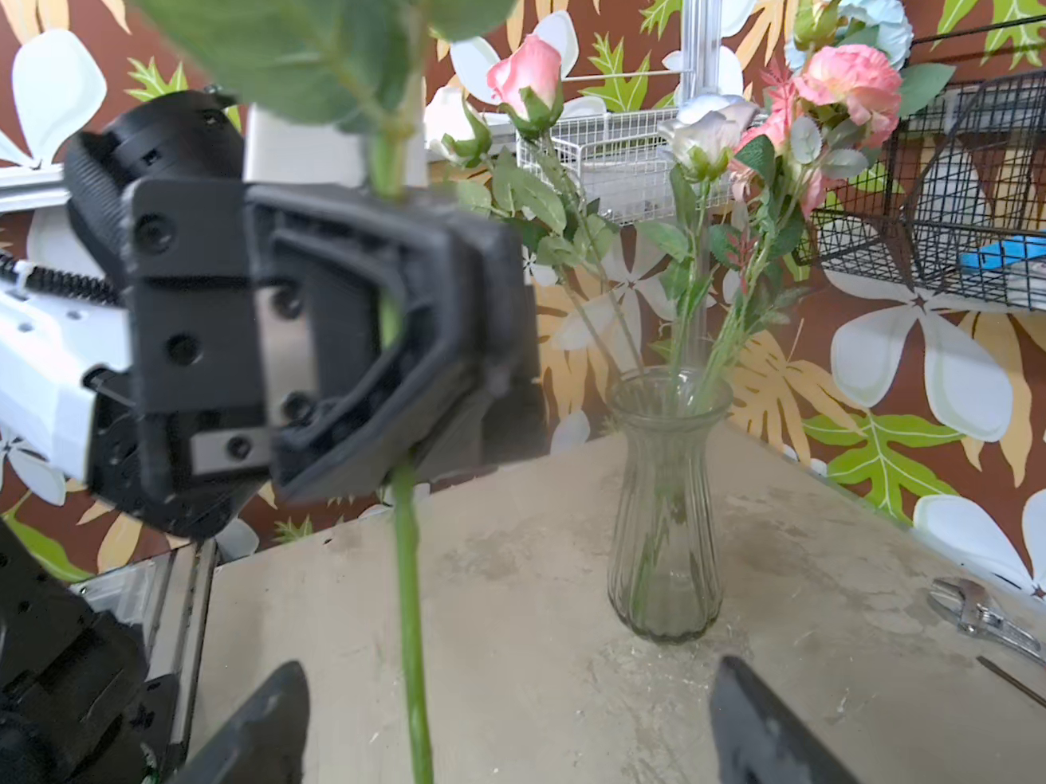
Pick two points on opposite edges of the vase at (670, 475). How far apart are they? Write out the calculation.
Real size ≈ 22.6 cm
Edge pixels: (670, 370), (670, 641)
Size in the image = 641 − 370 = 271 px
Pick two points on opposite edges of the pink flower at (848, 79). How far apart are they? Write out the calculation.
Real size ≈ 6.6 cm
Edge pixels: (815, 53), (897, 118)
Size in the image = √((897 − 815)² + (118 − 53)²) = 105 px
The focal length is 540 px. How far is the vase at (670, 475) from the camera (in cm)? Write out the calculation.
Distance from the camera = focal length × real size / size in the image = 540 × 22.6 / 271 = 45.0 cm
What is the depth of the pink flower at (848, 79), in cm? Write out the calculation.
Distance from the camera = focal length × real size / size in the image = 540 × 6.6 / 105 = 33.9 cm
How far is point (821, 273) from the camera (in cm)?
64.3
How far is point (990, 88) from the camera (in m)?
0.422
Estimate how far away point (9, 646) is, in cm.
31.4
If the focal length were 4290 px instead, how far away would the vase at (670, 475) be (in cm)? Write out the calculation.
Distance from the camera = focal length × real size / size in the image = 4290 × 22.6 / 271 = 357.8 cm
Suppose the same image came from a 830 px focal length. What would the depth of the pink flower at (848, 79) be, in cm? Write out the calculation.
Distance from the camera = focal length × real size / size in the image = 830 × 6.6 / 105 = 52.2 cm
